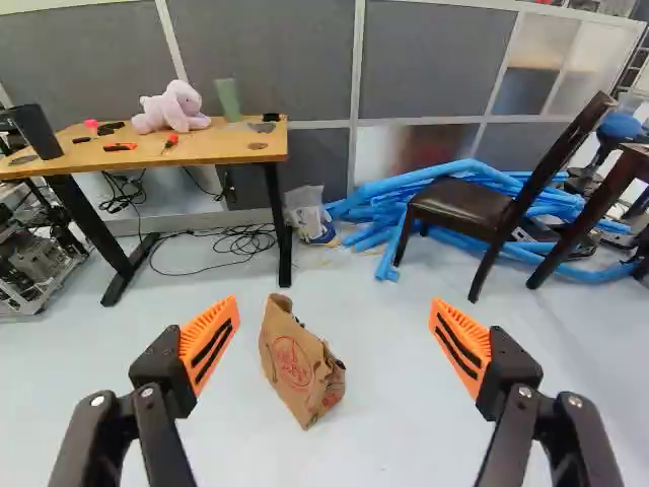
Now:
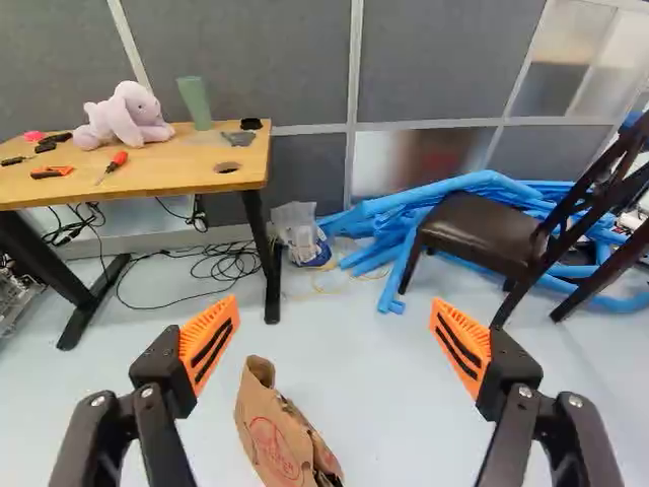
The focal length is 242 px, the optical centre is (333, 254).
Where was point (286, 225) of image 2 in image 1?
[297, 207]
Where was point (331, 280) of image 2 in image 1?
[335, 255]
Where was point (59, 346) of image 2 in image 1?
[102, 302]
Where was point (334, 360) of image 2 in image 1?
[337, 315]
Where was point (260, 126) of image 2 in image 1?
[278, 119]
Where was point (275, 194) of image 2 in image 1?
[288, 180]
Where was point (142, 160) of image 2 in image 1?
[187, 142]
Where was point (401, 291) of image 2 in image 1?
[395, 263]
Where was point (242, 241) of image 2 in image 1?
[257, 224]
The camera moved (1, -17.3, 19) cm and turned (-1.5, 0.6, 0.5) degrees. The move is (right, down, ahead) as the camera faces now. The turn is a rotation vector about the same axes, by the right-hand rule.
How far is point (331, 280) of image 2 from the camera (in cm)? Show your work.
Match in image 1: (335, 255)
Lens distortion: small
With the camera's turn undone = (335, 255) rotated by (1.5, -0.6, -0.5) degrees = (332, 249)
Parallax in y = 249 − 280 = -31 px
Pixels from centre = 249 − 254 = -5 px
Depth = (focal length × move down − pixels from centre × move ahead) ÷ parallax = (242 × (-17.3) − (-5) × 19) ÷ (-31) = (-4186.6 − (-95)) ÷ (-31) = -4091.6 ÷ (-31) = 132.0 cm
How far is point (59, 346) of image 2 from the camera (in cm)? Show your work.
Match in image 1: (102, 302)
Lens distortion: too large to triangulate
Estimated depth ≈ 99.0 cm
